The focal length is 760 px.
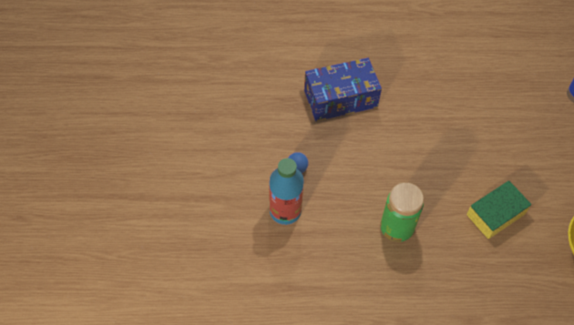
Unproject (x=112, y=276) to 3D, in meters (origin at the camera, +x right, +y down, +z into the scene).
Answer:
(-0.294, 0.192, 1.279)

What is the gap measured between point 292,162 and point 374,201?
0.218 m

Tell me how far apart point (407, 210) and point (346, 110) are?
0.969 ft

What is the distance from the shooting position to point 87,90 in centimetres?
147.6

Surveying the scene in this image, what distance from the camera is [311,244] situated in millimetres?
1316

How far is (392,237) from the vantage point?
1.304 meters

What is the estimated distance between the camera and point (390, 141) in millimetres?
1428

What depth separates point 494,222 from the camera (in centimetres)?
130.2

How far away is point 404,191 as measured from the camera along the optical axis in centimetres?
124.1

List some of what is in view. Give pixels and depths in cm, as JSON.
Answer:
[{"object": "jar", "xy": [402, 212], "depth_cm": 122.7}]

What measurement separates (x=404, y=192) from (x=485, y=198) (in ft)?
0.589

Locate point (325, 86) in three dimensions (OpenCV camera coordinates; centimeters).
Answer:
(7.2, -14.3, 141.4)

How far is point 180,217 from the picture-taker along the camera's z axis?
1339 mm

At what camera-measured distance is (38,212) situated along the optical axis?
4.391ft

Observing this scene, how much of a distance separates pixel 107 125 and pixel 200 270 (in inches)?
13.83
